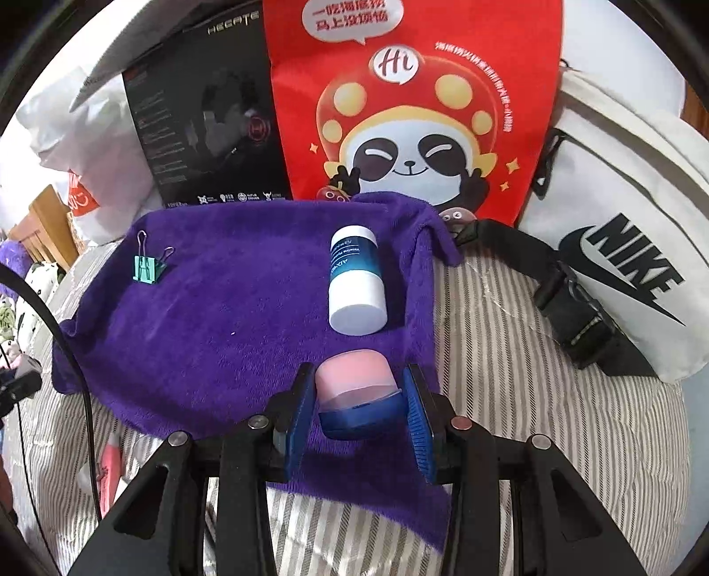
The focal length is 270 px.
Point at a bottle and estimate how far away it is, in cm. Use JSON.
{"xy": [358, 302], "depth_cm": 15.5}
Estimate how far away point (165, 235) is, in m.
0.25
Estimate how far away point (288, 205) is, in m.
0.23
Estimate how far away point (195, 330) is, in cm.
18.5
